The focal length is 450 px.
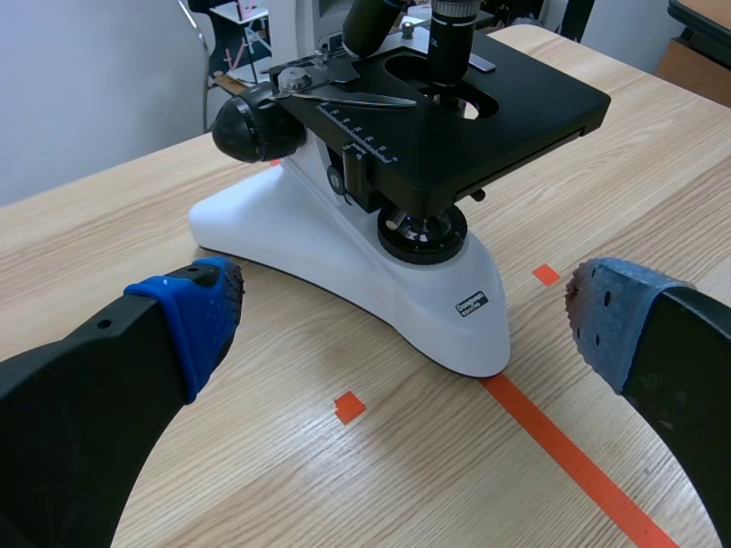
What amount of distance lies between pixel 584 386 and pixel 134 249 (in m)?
0.411

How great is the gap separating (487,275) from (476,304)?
1.00 inches

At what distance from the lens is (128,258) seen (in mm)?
418

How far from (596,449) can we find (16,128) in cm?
141.5

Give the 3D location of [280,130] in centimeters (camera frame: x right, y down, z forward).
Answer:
(-5.9, -10.0, 29.6)

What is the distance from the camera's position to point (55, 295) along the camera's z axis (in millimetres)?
391

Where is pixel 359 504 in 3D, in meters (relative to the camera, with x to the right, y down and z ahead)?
(-0.007, 0.141, 0.284)

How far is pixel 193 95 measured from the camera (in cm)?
142.8

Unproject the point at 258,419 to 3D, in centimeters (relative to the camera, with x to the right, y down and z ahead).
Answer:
(-7.9, 9.8, 32.0)

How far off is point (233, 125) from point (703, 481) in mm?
291

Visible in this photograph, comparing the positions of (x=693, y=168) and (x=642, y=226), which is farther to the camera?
(x=693, y=168)

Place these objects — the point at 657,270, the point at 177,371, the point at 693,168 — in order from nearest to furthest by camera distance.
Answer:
the point at 177,371 → the point at 657,270 → the point at 693,168

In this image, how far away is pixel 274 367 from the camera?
347 millimetres

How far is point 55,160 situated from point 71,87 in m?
0.202

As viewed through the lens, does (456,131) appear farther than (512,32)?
No

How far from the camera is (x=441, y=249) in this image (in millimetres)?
311

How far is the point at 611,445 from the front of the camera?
307 millimetres

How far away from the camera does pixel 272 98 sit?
28.3 cm

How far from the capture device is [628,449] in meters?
0.306

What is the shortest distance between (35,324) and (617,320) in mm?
431

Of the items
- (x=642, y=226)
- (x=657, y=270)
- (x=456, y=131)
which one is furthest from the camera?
(x=642, y=226)

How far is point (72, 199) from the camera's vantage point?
0.473 meters

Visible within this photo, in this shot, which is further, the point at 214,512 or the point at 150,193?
the point at 150,193
